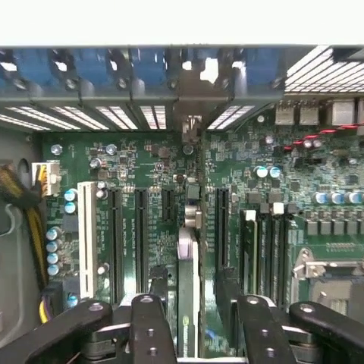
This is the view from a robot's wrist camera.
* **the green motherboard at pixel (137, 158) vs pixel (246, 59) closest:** Pixel (246, 59)
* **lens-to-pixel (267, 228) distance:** 232 mm
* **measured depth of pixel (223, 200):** 227 mm
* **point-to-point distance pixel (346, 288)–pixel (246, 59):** 212 mm
